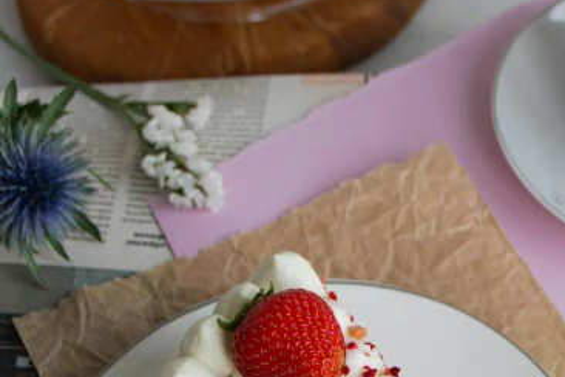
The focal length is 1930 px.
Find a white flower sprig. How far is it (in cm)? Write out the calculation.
Location: (181, 155)
Endpoints: (162, 104), (198, 206)
Apparent span = √((198 - 162)² + (206 - 104)²) = 108 px
Physical span ≈ 4.1 cm
Depth = focal length · physical span / apparent span = 1930 · 4.1 / 108 = 73.3 cm
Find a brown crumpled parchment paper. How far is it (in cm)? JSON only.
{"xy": [479, 281], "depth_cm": 69.6}
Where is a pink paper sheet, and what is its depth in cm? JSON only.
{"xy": [399, 135], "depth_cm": 74.9}
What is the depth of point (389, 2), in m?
0.805
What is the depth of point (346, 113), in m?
0.755
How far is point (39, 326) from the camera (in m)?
0.688
